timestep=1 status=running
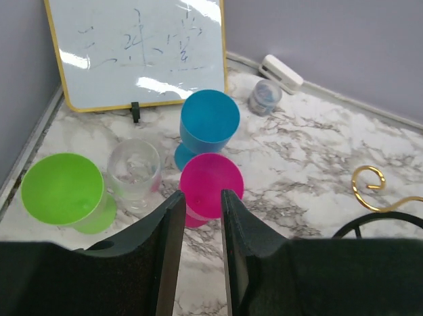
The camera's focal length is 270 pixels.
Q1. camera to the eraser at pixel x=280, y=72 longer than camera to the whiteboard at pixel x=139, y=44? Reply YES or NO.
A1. YES

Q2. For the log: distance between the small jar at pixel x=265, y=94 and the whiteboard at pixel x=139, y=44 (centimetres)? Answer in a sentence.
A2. The small jar at pixel x=265, y=94 and the whiteboard at pixel x=139, y=44 sit about 26 cm from each other.

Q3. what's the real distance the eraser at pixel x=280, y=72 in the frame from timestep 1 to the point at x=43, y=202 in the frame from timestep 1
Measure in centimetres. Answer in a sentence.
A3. Measured point to point, the eraser at pixel x=280, y=72 in the frame from timestep 1 and the point at x=43, y=202 in the frame from timestep 1 are 52 cm apart.

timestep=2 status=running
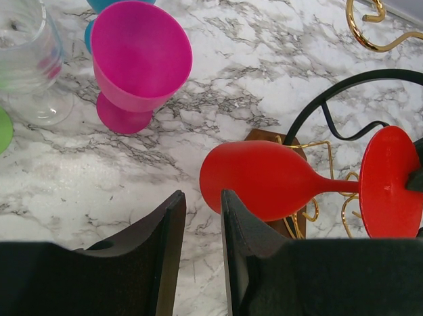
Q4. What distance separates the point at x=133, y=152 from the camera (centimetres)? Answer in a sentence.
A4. In this image, the depth of the point at x=133, y=152 is roughly 37 cm.

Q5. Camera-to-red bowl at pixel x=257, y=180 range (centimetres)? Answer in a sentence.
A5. Seen from the camera, the red bowl at pixel x=257, y=180 lies at a depth of 25 cm.

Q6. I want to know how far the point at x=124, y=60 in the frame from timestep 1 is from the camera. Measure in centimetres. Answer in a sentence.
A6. The distance from the camera to the point at x=124, y=60 in the frame from timestep 1 is 47 cm.

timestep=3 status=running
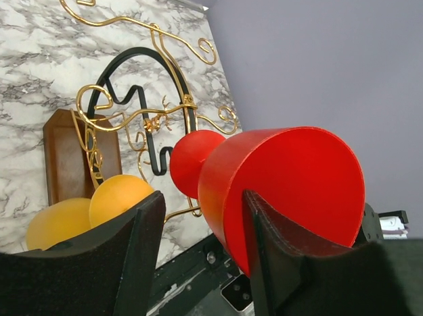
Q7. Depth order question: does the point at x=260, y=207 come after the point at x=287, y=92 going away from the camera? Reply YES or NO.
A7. NO

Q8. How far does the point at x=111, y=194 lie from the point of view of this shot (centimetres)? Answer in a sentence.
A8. The point at x=111, y=194 appears at a camera distance of 24 cm.

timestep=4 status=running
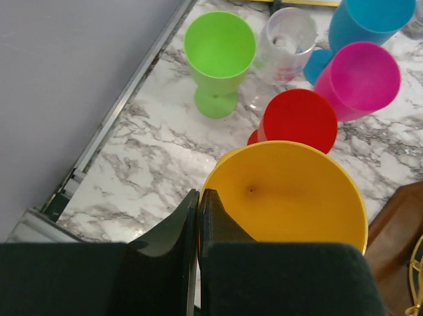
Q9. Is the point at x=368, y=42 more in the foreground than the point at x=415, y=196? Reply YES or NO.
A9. YES

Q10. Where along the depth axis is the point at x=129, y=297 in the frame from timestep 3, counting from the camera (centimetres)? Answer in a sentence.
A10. The depth of the point at x=129, y=297 in the frame from timestep 3 is 8 cm.

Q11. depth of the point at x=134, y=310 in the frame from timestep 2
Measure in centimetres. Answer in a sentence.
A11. In camera coordinates, the point at x=134, y=310 in the frame from timestep 2 has a depth of 6 cm.

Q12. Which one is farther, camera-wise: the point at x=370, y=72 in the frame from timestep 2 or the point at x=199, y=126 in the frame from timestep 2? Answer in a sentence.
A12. Of the pair the point at x=370, y=72 in the frame from timestep 2 and the point at x=199, y=126 in the frame from timestep 2, the one farther out is the point at x=199, y=126 in the frame from timestep 2.

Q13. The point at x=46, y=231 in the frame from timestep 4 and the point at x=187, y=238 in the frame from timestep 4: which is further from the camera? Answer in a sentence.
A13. Comparing the point at x=46, y=231 in the frame from timestep 4 with the point at x=187, y=238 in the frame from timestep 4, the object at greater depth is the point at x=46, y=231 in the frame from timestep 4.

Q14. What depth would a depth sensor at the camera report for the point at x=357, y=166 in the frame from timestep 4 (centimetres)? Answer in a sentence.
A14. The depth of the point at x=357, y=166 in the frame from timestep 4 is 45 cm.

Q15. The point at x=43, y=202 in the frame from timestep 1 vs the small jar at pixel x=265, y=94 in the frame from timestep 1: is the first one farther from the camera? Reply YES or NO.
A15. NO

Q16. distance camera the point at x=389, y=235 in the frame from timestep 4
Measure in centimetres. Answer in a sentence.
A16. The camera sees the point at x=389, y=235 in the frame from timestep 4 at a depth of 42 cm.

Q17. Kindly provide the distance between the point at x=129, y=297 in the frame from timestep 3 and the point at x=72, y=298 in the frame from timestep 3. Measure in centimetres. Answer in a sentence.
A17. The direct distance between the point at x=129, y=297 in the frame from timestep 3 and the point at x=72, y=298 in the frame from timestep 3 works out to 3 cm.

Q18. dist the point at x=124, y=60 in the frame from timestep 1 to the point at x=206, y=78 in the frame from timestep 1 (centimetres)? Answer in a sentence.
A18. Going straight from the point at x=124, y=60 in the frame from timestep 1 to the point at x=206, y=78 in the frame from timestep 1 covers 15 cm.

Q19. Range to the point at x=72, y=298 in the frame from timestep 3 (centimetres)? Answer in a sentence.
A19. The point at x=72, y=298 in the frame from timestep 3 is at a depth of 6 cm.

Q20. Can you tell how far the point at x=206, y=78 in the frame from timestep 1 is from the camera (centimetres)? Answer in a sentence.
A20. The point at x=206, y=78 in the frame from timestep 1 has a depth from the camera of 53 cm.

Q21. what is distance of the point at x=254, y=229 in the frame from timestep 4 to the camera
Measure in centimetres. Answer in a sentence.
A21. The distance between the lens and the point at x=254, y=229 in the frame from timestep 4 is 17 cm.

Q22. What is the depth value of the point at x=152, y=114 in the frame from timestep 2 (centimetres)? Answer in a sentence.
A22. The estimated depth of the point at x=152, y=114 in the frame from timestep 2 from the camera is 38 cm.

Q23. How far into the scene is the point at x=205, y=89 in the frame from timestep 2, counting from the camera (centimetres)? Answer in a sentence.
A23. Relative to the camera, the point at x=205, y=89 in the frame from timestep 2 sits at a depth of 42 cm.

